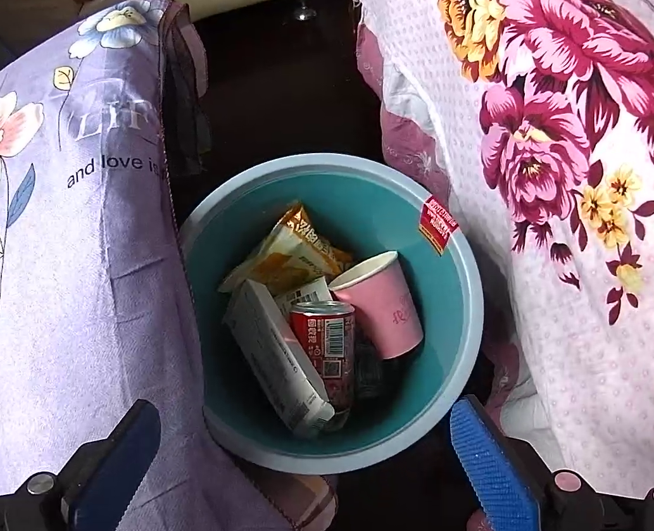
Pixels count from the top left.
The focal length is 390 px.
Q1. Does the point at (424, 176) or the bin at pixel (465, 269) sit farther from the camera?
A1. Farther: the point at (424, 176)

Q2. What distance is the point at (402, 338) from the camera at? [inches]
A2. Roughly 13.9 in from the viewpoint.

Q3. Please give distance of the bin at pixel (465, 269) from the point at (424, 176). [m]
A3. Approximately 0.342 m.

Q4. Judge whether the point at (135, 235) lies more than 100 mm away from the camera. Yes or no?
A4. Yes.

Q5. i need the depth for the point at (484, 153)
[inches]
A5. Approximately 12.5 in.

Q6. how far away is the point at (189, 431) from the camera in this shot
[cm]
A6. 20.0 cm or so.

